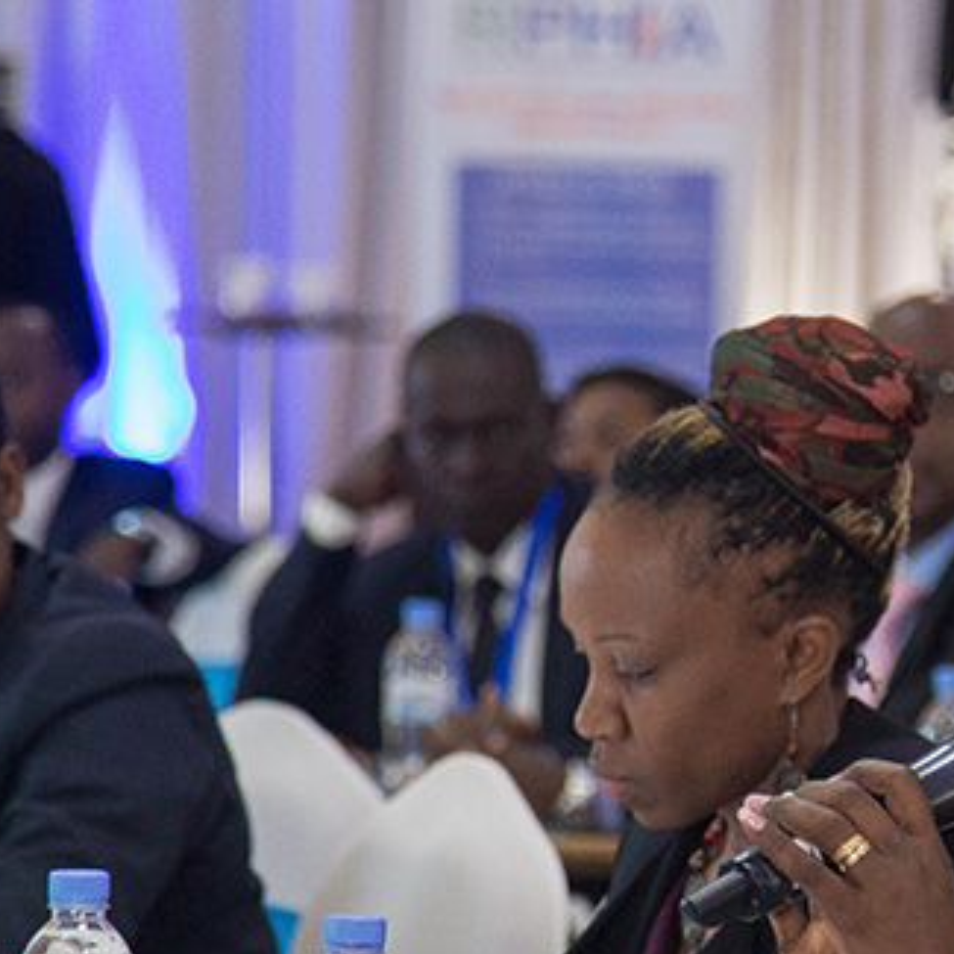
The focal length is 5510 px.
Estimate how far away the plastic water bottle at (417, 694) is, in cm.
1119.9
